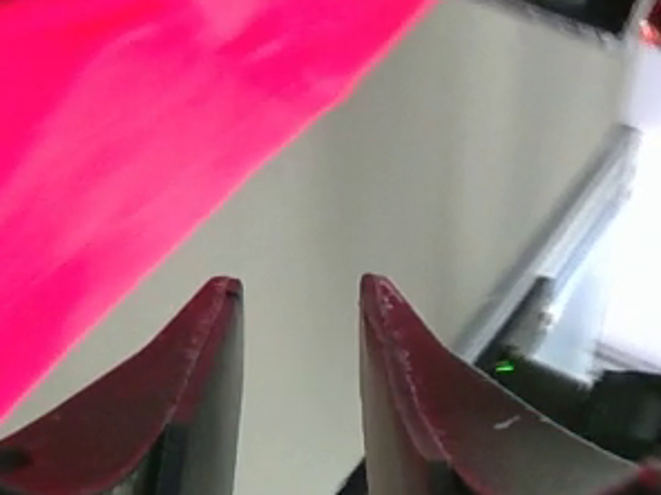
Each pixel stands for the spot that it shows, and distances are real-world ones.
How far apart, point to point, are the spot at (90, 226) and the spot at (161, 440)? approx. 15.7 cm
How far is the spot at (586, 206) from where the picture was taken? approx. 74.6 cm
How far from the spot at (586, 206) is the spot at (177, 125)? approx. 56.7 cm
